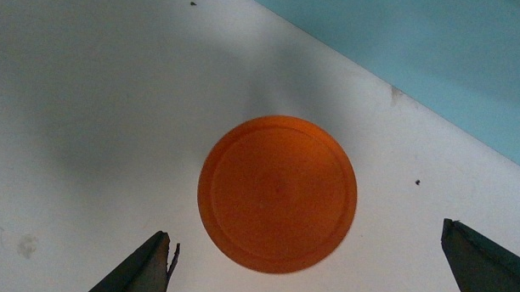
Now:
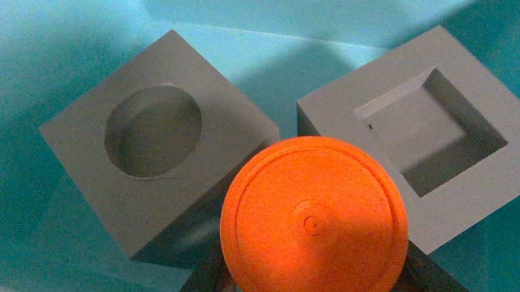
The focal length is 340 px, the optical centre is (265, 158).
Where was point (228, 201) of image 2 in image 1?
moved
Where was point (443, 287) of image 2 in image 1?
on the gripper
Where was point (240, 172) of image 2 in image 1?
moved
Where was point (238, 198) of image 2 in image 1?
moved
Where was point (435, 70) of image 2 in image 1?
out of view
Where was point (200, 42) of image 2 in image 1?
out of view
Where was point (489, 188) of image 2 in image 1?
out of view
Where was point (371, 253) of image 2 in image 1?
moved
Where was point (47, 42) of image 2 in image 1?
out of view
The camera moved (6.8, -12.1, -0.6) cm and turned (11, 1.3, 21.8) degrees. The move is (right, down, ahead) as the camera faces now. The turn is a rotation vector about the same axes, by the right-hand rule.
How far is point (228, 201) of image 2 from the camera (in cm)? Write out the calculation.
Same point in image 1: it moved, so can't triangulate
Depth ≈ 8.5 cm
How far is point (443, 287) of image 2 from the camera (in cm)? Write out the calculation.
Same point in image 1: it moves with the camera, so can't triangulate
Depth ≈ 7.1 cm
